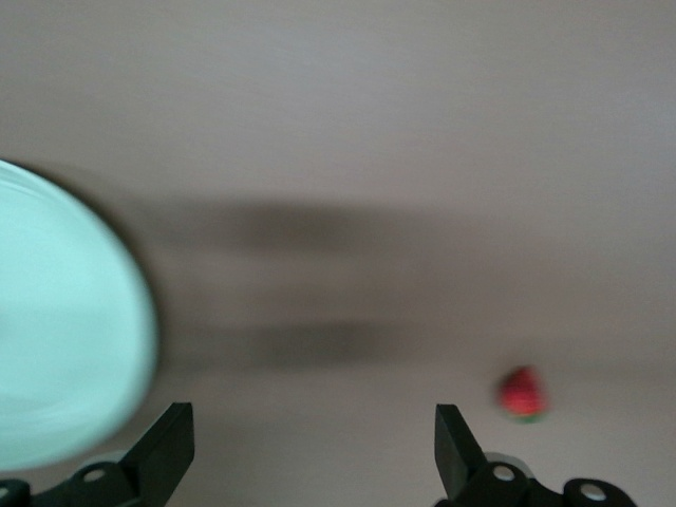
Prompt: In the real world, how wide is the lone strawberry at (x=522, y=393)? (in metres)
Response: About 0.035 m.

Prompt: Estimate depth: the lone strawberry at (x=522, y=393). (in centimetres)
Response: It's roughly 29.9 cm from the lens.

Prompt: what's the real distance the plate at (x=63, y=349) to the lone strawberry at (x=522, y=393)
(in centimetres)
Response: roughly 31.8 cm

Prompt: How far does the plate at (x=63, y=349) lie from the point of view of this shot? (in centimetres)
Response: 26.4 cm.

